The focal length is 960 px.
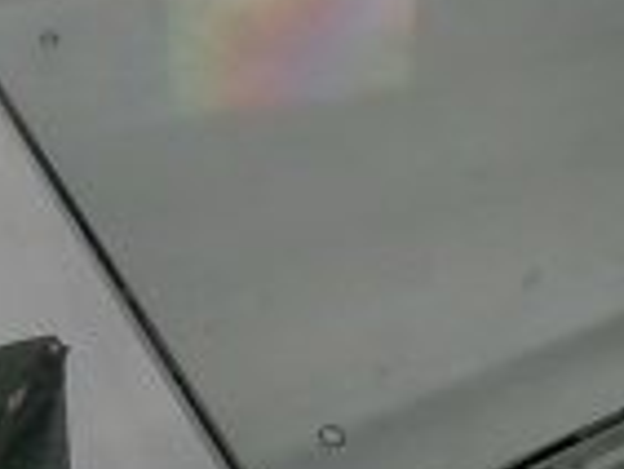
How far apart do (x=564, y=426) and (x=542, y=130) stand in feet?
0.213

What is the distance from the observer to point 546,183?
0.193 meters

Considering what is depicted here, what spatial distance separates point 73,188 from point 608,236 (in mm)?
102

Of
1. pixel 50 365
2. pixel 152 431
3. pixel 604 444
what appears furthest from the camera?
pixel 152 431

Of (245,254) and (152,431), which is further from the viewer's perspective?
(245,254)

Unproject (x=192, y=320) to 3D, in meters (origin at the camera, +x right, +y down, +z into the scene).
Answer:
(-0.020, 0.014, 0.155)

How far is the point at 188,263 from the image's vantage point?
160mm

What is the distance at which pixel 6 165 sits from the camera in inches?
6.23

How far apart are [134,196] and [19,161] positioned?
0.020m

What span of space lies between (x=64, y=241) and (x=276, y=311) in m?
0.037

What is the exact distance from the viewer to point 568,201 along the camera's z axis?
192mm

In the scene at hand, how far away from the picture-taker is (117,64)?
175 mm

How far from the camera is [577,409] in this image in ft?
0.544

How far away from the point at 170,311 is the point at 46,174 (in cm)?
3.1

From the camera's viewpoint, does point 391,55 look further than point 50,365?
Yes

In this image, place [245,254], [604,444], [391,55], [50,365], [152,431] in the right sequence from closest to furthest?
[50,365] < [604,444] < [152,431] < [245,254] < [391,55]

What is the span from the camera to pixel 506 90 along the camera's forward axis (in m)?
0.202

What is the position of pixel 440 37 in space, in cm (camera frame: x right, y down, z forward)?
(2.6, -3.9, 20.4)

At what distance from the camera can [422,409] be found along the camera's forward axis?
157mm

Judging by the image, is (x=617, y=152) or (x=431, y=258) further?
(x=617, y=152)

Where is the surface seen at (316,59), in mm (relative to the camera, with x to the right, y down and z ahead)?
(0, -33, 190)

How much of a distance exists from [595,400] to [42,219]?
3.90 inches

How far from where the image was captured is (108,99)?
0.171 meters
